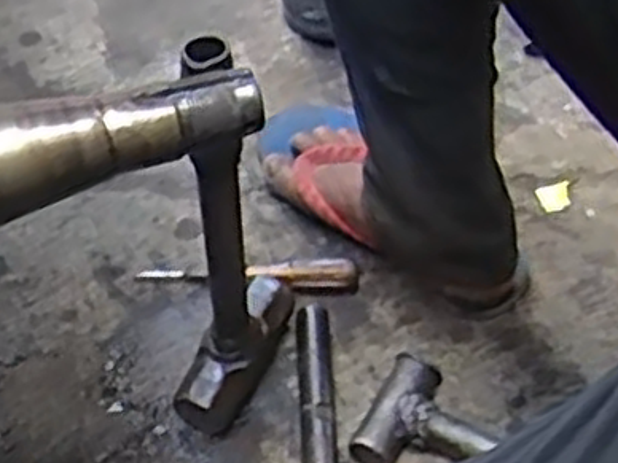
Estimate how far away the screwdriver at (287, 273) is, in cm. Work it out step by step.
Edges: (134, 275), (360, 275)
Actual size across the view ≈ 19.2 cm
Size in the image = 360 - 134 = 226 px
Focal length ≈ 1030 px
Distance from the camera = focal length * actual size / size in the image = 1030 * 19.2 / 226 = 87.5 cm
